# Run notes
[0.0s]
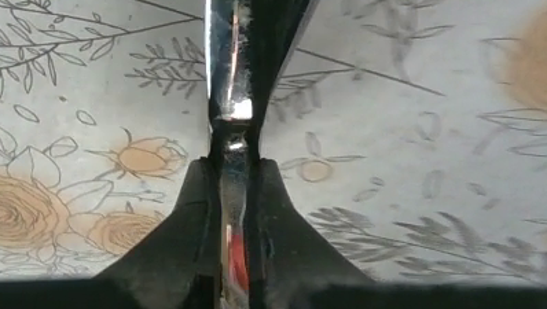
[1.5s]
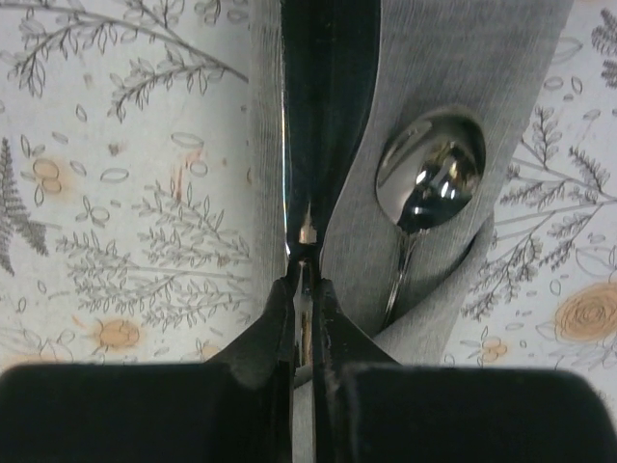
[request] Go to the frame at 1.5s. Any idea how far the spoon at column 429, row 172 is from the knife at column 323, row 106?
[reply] 4.4cm.
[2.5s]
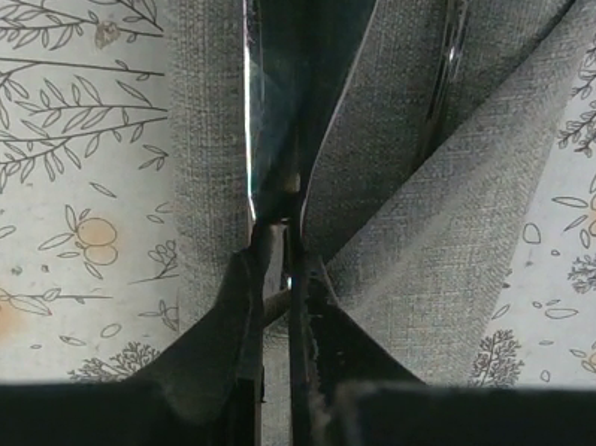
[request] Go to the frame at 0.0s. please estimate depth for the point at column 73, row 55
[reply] 13.8cm.
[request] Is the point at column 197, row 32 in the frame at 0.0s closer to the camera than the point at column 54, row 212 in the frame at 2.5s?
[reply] Yes.
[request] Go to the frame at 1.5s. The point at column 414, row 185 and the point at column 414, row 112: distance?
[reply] 2.4cm.
